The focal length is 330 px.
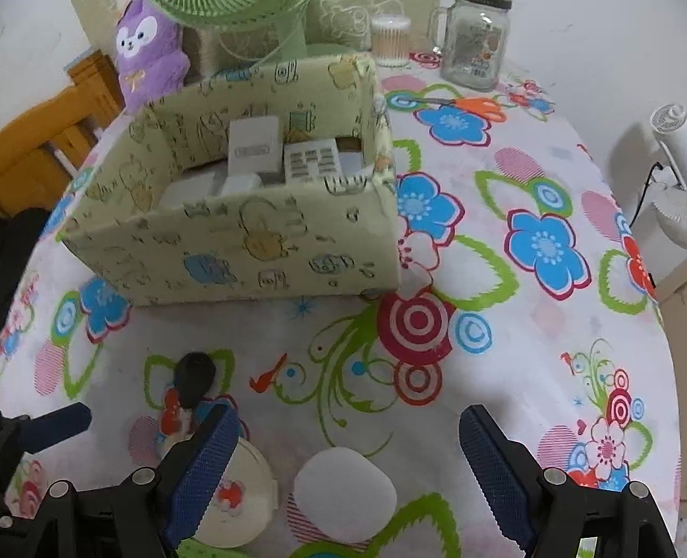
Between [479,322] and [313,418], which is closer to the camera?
[313,418]

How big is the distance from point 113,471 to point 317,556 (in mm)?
158

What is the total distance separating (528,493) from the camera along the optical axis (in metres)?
0.057

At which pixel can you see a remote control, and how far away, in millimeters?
(313, 163), 240 millimeters

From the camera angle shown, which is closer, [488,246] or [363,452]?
[363,452]

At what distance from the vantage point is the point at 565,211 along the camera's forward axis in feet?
0.792

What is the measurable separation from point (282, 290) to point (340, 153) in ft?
0.473

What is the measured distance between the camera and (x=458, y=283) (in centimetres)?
21.2

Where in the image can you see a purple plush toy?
[149,49]

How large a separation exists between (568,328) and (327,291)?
17.0cm

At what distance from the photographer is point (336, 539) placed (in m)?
0.128

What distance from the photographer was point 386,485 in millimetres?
141

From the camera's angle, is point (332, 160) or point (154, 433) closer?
point (154, 433)

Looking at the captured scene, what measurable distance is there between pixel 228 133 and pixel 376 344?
0.211 m

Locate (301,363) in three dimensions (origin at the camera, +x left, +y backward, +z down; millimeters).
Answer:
(26, -193, 51)

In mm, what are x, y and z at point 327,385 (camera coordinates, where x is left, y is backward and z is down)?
(10, -185, 63)

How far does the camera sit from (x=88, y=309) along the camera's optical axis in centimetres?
23.2

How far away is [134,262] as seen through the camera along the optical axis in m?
0.164

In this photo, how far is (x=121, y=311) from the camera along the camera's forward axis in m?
0.225
